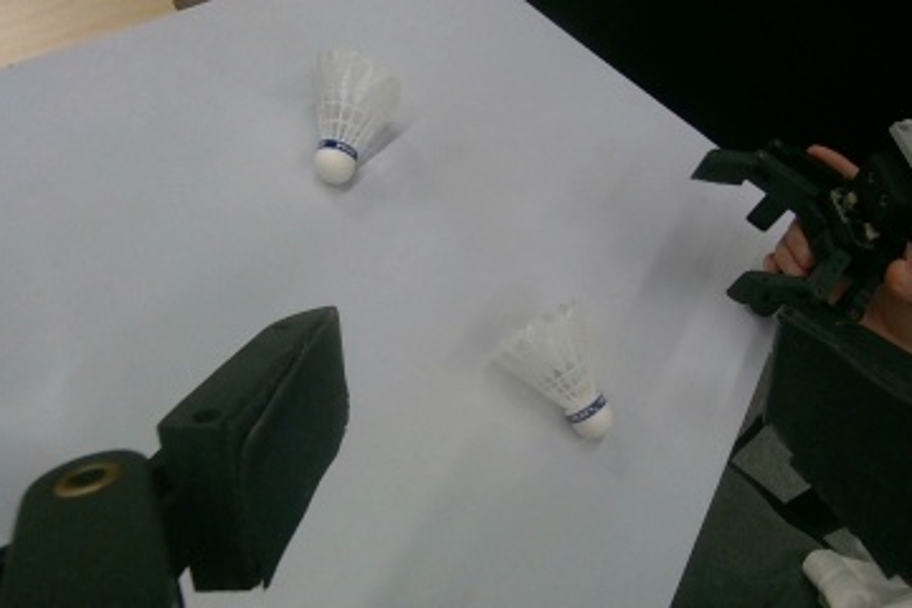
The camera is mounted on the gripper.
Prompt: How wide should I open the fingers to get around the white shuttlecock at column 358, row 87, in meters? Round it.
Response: 0.04m

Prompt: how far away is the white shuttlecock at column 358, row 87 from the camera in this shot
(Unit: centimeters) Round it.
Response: 35cm

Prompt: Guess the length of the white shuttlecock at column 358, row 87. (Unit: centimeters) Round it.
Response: 7cm

